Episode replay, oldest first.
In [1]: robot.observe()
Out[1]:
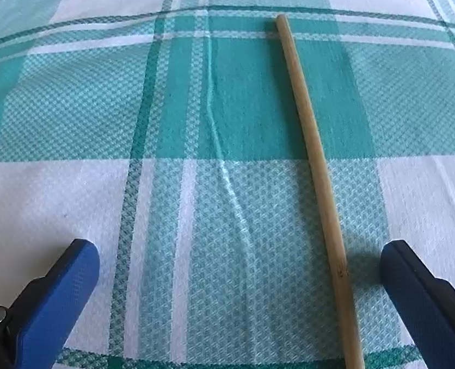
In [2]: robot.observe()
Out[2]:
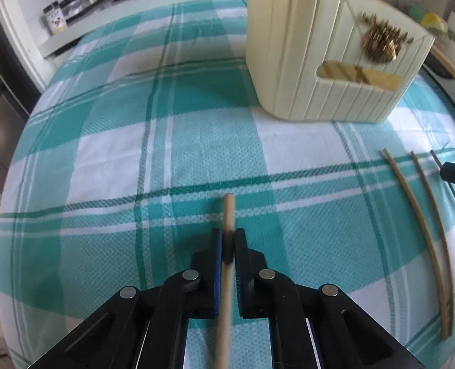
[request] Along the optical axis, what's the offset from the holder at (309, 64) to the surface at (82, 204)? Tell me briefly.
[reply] The surface at (82, 204) is farther by 25 mm.
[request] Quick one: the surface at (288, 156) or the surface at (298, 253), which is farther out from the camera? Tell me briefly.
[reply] The surface at (288, 156) is further.
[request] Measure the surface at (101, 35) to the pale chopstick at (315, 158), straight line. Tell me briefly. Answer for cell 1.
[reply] Somewhere around 132 mm.
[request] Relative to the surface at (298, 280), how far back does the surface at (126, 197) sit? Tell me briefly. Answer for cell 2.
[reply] Roughly 27 mm.
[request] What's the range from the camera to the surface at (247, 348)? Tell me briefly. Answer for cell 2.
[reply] Roughly 97 mm.
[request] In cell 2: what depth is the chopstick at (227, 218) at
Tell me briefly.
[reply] 129 mm from the camera.
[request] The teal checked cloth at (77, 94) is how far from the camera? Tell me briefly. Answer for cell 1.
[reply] 146 mm.
